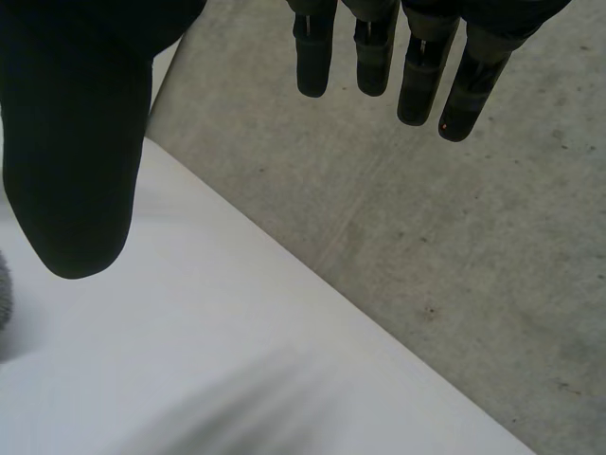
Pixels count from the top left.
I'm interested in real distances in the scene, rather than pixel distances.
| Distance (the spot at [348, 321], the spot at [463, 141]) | 341 mm |
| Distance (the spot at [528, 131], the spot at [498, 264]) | 205 mm |
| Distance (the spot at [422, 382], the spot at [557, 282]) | 242 mm |
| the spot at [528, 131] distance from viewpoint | 550 mm |
